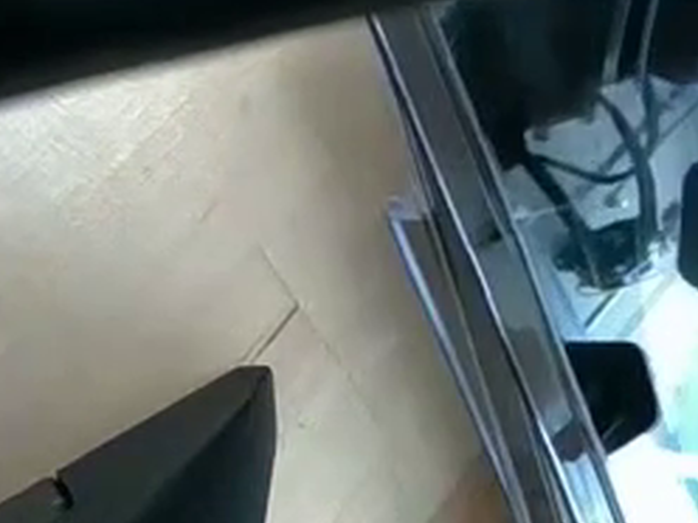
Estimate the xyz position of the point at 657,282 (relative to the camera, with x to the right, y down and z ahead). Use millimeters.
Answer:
(50, 3, 146)

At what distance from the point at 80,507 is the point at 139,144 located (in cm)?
4.6

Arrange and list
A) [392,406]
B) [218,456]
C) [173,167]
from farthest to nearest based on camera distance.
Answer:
[392,406] > [173,167] > [218,456]

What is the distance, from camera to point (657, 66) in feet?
0.45

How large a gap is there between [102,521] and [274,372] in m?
0.05

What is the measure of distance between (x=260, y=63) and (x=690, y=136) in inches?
2.86

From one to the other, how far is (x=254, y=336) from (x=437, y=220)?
0.03m

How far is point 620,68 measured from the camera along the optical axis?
132 mm

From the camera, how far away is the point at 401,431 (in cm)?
12.9

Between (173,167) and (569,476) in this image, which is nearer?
(173,167)

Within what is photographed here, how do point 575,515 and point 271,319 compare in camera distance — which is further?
point 575,515

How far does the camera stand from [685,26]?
136mm

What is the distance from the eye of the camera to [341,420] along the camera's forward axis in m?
0.12

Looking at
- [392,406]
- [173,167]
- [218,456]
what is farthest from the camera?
[392,406]

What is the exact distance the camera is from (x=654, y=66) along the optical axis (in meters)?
0.14

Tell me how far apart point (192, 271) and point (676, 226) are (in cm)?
8.1

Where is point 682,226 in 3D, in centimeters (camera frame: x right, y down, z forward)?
(5.5, -0.6, 14.6)

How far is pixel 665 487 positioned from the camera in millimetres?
153

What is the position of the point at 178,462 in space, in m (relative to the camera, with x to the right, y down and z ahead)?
(-0.014, 0.017, 0.080)

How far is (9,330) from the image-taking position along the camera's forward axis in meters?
0.10

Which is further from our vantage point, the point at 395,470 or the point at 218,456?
the point at 395,470

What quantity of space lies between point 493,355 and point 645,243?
0.114 ft

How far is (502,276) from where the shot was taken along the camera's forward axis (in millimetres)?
124
